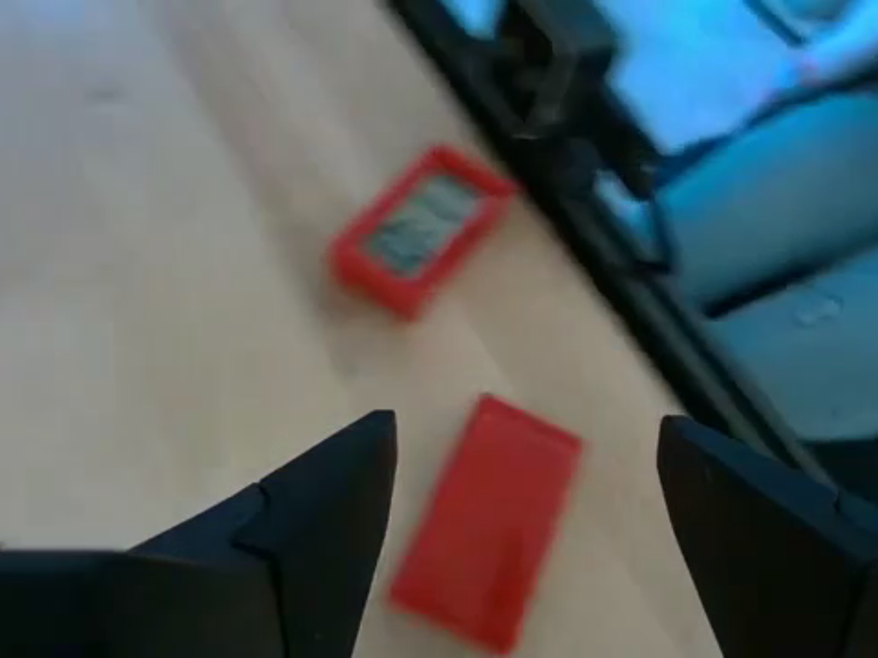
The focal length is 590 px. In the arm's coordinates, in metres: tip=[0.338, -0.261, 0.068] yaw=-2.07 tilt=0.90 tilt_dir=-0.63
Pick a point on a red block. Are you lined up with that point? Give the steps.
Red block: pixel (471, 567)
Where the gripper would land, going straight down: (475, 513)
Offset right in the image ≈ -0.001 m
Offset up in the image ≈ -0.014 m
Image right, in the arm's axes = (cos(yaw), sin(yaw)) = (cos(-2.07), sin(-2.07)) = (-0.479, -0.878)
Image up, in the arm's axes = (-sin(yaw), cos(yaw)) = (0.878, -0.479)
Move = offset right * image right + offset up * image up = -0.001 * (-0.479, -0.878) + (-0.014) * (0.878, -0.479) = (-0.012, 0.008) m
Goal = tip + move = (0.338, -0.261) + (-0.012, 0.008) = (0.326, -0.253) m
Length of the move = sqrt((-0.012)^2 + 0.008^2) = 0.014 m
Lined up (within 0.02 m)? 0.014 < 0.02, so yes
